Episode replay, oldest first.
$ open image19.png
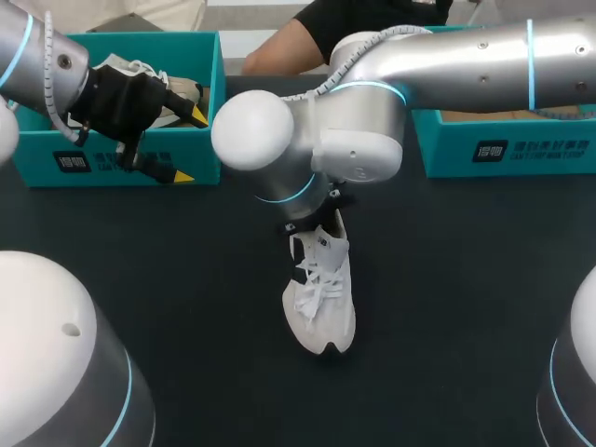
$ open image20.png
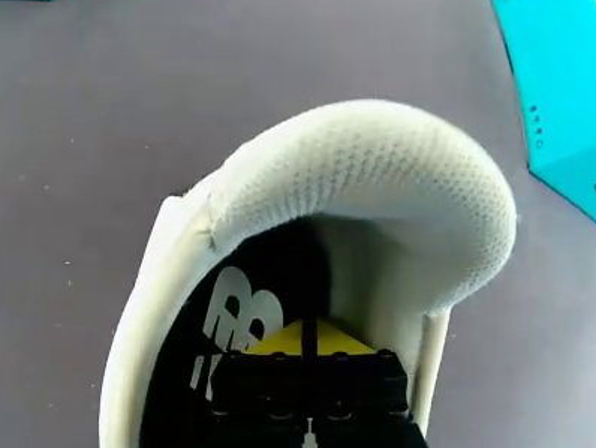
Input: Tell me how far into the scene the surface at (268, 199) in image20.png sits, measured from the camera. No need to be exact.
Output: ~70 mm.
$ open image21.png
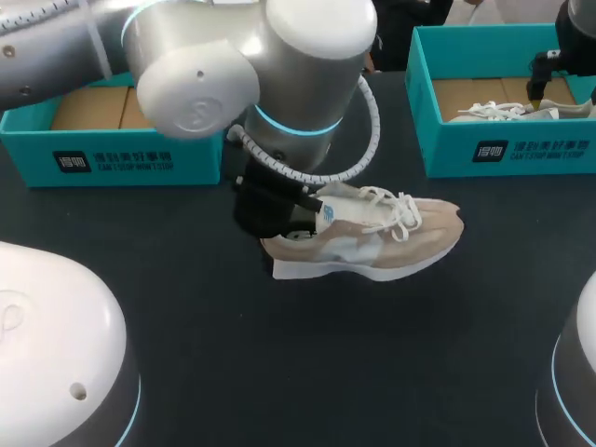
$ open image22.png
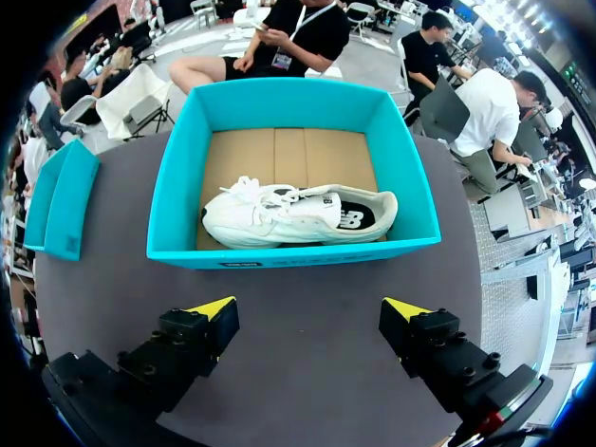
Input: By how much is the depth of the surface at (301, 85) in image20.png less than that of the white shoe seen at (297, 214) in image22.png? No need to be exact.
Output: 77 mm.
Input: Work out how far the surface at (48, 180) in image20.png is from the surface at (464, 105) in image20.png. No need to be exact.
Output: ~285 mm.
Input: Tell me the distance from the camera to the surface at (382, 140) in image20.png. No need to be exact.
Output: ~64 mm.
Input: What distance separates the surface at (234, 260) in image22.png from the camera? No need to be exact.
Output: ~214 mm.
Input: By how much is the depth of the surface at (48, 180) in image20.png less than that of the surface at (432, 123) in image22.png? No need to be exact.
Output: 751 mm.
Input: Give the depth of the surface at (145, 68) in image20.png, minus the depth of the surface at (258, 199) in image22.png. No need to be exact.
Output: -122 mm.
